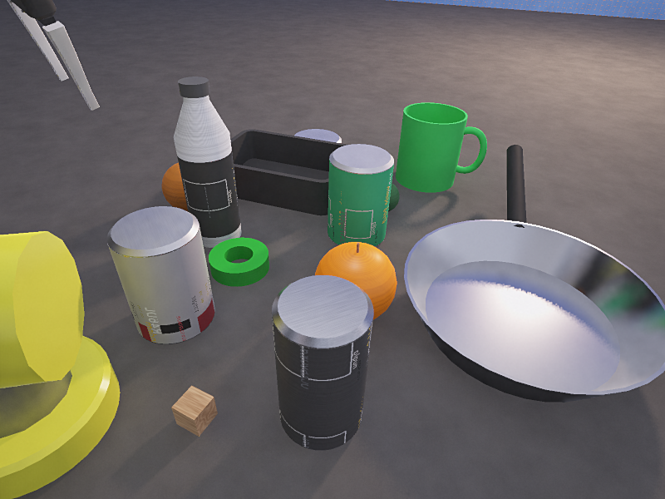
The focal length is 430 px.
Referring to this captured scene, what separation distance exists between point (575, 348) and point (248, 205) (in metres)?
0.43

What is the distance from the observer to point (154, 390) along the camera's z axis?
0.36 metres

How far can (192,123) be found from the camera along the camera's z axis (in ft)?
1.46

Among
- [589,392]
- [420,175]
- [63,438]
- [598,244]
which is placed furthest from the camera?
[420,175]

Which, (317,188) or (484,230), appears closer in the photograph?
(484,230)

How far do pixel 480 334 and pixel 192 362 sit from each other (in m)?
0.27

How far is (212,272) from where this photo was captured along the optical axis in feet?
1.56

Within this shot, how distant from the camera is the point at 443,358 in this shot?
399 millimetres

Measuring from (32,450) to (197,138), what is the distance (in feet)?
0.99

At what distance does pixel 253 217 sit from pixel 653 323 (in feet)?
1.50

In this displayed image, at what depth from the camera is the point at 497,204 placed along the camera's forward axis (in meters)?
0.63

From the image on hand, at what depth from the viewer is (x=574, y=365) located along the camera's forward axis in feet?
1.28

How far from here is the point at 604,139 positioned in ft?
2.77

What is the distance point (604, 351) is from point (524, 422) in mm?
124

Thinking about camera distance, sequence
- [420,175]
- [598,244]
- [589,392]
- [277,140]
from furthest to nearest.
[277,140], [420,175], [598,244], [589,392]

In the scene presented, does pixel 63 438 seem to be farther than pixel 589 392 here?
No

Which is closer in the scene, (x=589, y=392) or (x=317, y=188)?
(x=589, y=392)

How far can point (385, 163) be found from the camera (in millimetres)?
477

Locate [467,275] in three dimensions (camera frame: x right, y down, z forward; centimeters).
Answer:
(15.3, 3.0, 49.0)

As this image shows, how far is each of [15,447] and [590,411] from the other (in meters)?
0.43

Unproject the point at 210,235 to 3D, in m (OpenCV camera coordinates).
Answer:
(-0.146, -0.016, 0.516)

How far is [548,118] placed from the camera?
0.93 metres

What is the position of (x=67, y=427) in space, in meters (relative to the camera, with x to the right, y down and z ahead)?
(-0.182, 0.123, 0.298)
